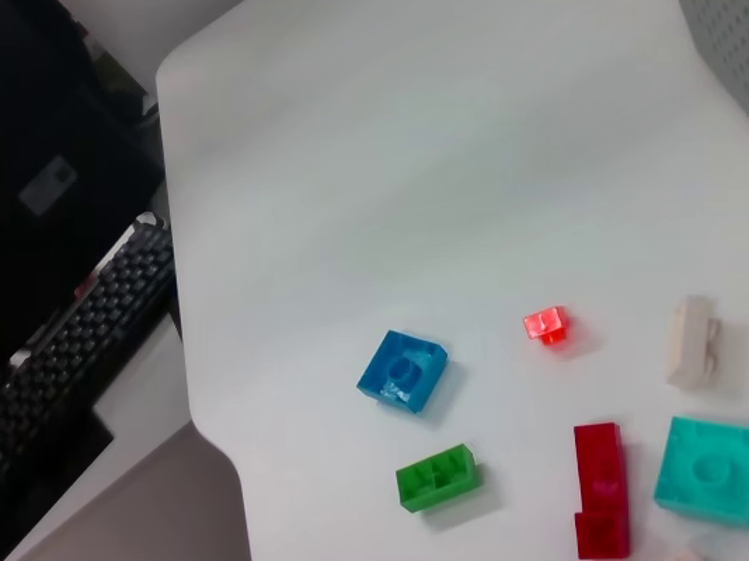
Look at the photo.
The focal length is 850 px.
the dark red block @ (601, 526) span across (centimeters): 1.6
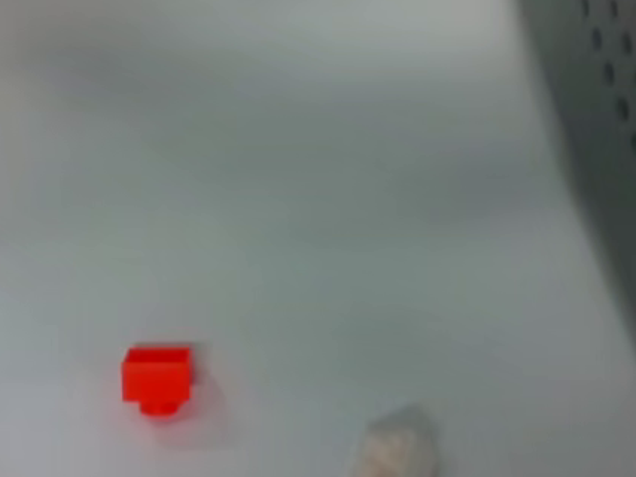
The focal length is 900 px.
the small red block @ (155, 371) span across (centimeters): 1.6
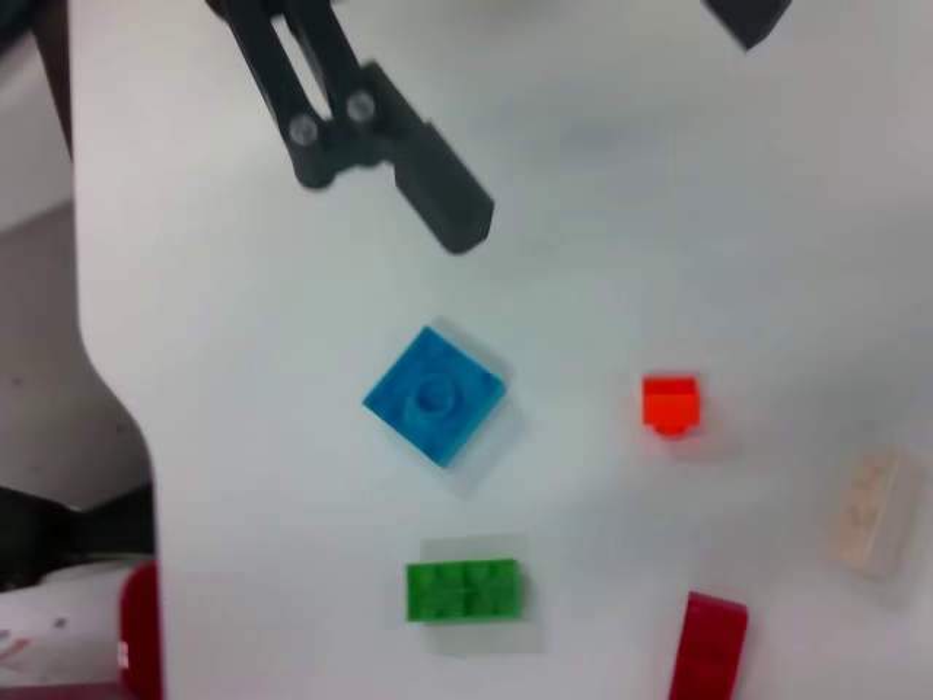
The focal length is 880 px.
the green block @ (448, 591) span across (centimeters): 1.6
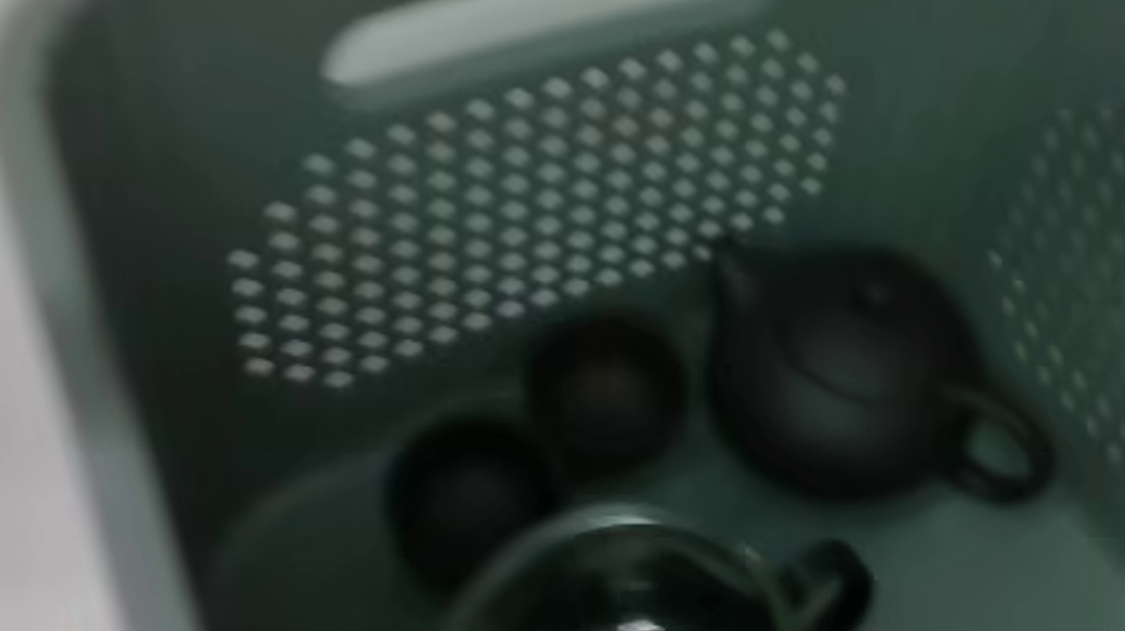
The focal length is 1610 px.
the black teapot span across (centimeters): 8.0
